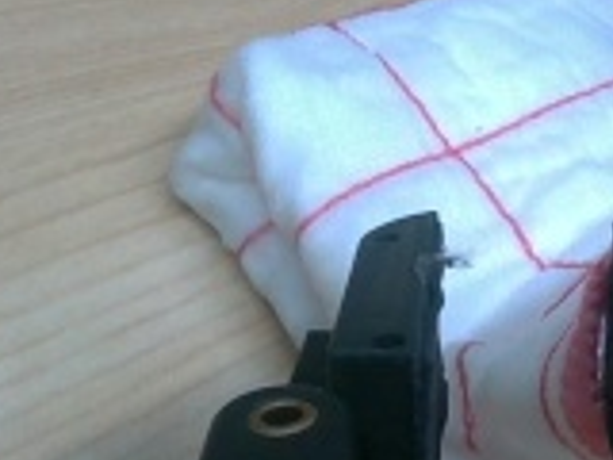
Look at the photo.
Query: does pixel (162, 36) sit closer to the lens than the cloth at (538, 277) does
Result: no
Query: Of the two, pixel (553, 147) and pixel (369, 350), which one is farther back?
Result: pixel (553, 147)
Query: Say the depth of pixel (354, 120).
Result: approx. 162 mm
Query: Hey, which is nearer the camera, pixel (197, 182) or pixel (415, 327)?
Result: pixel (415, 327)
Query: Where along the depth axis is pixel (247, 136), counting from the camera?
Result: approx. 160 mm
